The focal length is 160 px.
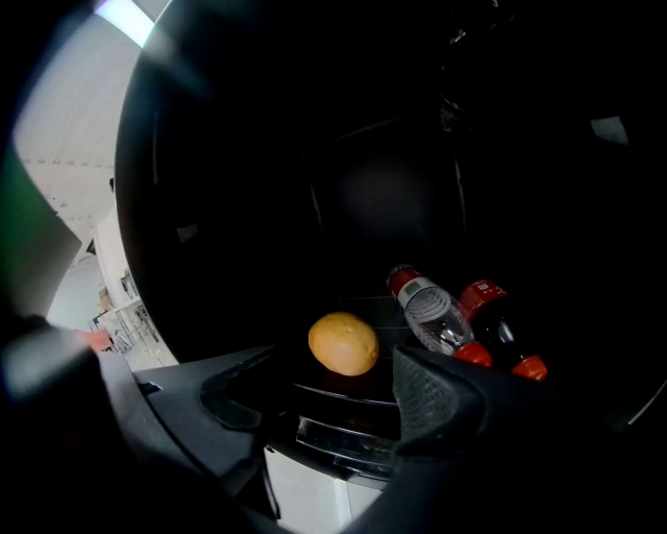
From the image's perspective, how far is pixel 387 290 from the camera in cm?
32.6

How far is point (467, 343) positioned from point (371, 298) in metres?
0.242

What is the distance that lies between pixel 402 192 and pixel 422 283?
165mm

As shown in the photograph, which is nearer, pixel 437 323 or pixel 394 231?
pixel 437 323

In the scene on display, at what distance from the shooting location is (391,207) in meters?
0.272

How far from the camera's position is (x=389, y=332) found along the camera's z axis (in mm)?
340

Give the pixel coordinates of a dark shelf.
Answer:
(350, 433)

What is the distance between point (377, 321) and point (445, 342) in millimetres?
225

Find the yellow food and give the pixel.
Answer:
[342, 343]

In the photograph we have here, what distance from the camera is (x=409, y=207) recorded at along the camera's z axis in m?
0.260

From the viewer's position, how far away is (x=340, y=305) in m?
0.374

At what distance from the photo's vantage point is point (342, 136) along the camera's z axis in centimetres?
25.3

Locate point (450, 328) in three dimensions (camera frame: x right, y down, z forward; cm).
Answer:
(12.0, 6.3, 13.9)

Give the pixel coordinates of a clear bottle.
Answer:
[431,311]

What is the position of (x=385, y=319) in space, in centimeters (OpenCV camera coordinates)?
(11.0, 11.7, 33.9)

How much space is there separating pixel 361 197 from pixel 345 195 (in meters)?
0.032

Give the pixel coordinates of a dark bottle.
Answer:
(500, 332)

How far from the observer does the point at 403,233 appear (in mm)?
280

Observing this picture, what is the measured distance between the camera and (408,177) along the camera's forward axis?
0.242m

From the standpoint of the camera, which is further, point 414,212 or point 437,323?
point 414,212
